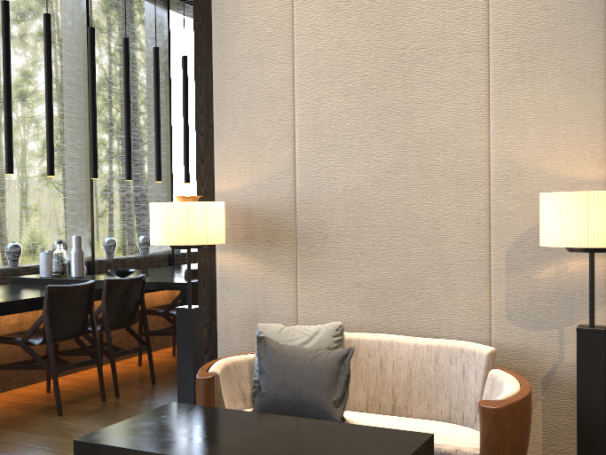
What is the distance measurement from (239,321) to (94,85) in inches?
127

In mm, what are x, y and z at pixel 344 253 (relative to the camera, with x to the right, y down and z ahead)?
(203, 126, 3868)

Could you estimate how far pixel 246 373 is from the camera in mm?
3688

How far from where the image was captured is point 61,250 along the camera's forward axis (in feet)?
20.9

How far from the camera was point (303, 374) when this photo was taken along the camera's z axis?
339cm

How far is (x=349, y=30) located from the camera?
12.6ft

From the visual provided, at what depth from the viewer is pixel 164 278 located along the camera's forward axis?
20.0ft

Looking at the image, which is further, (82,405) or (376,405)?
(82,405)

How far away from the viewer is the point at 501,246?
355 centimetres

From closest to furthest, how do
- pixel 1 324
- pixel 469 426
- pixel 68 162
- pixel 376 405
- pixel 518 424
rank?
pixel 518 424 < pixel 469 426 < pixel 376 405 < pixel 1 324 < pixel 68 162

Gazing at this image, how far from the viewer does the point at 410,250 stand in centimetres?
373

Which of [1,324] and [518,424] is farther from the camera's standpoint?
[1,324]

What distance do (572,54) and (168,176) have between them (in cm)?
675

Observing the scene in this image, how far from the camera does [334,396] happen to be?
10.9 ft

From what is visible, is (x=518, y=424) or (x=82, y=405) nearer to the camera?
(x=518, y=424)

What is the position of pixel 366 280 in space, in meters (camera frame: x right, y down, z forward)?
(0.31, 0.26, 3.82)

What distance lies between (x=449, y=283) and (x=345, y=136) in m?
0.86

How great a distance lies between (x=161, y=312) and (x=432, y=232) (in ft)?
10.9

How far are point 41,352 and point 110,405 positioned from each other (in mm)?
1060

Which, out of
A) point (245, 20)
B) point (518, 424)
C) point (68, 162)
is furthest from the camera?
point (68, 162)

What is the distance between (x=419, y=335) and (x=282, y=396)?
746mm

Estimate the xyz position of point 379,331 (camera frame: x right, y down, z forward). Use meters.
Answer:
(0.37, 0.50, 3.80)

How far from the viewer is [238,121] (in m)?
4.10
